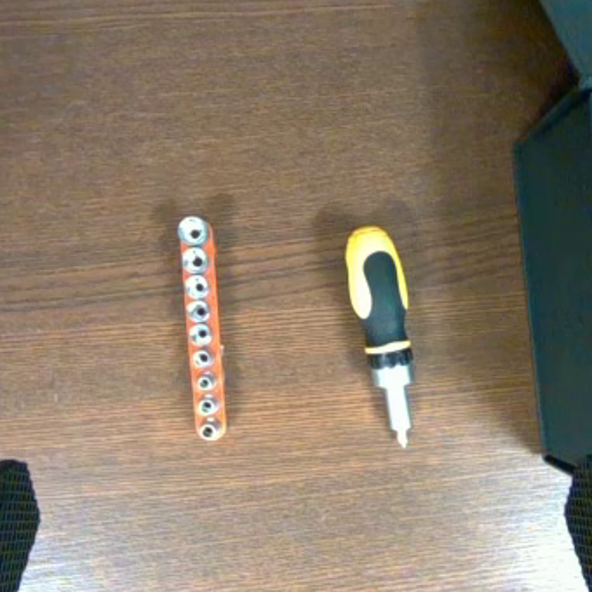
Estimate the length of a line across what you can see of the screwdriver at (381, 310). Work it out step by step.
Physical size ≈ 12.2 cm
Edges: (367, 226), (404, 446)
Size in the image = √((404 − 367)² + (446 − 226)²) = 223 px
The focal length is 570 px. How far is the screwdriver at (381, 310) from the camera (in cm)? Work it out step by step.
Distance from the camera = focal length × physical size / size in the image = 570 × 12.2 / 223 = 31.2 cm
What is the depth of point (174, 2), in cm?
33.6
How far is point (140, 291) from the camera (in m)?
0.321
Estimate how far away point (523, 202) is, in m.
0.323
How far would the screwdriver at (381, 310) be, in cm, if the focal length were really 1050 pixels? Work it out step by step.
Distance from the camera = focal length × physical size / size in the image = 1050 × 12.2 / 223 = 57.4 cm
